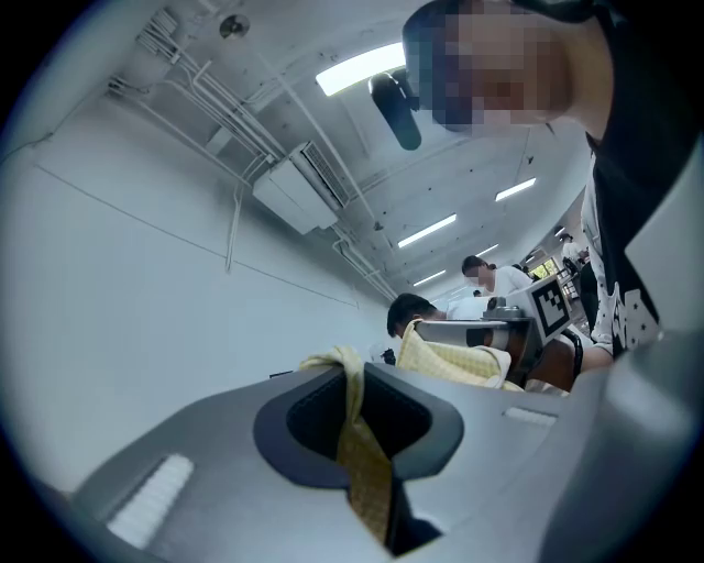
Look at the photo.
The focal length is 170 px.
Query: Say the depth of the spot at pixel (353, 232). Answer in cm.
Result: 299.4 centimeters
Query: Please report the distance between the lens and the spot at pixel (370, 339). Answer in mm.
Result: 3163 millimeters
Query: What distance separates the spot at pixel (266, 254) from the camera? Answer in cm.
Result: 159.3 centimeters
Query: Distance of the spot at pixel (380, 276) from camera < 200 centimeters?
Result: no
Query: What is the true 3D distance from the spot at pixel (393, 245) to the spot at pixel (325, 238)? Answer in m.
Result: 2.042 meters
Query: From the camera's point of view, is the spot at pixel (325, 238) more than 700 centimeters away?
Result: no
